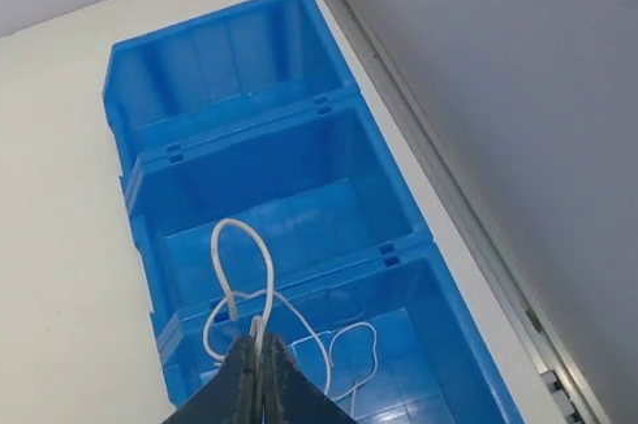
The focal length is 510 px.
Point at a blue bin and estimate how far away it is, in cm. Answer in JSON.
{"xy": [188, 83], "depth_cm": 55.2}
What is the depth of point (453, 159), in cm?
55.4
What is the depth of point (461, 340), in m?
0.36
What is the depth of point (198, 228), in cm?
53.0
